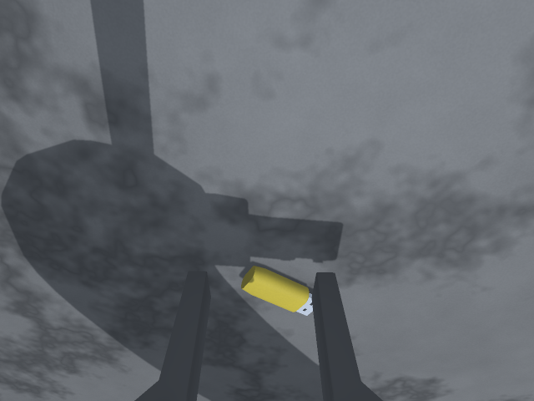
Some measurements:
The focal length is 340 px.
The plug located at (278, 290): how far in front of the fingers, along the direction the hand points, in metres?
0.013 metres
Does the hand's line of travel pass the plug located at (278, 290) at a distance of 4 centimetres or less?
Yes
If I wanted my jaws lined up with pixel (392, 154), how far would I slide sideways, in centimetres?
5.0 centimetres right
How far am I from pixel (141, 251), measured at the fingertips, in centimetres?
6.8 centimetres
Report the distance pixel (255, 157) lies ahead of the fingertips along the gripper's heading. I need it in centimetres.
2.8 centimetres
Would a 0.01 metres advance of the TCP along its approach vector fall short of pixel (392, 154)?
Yes
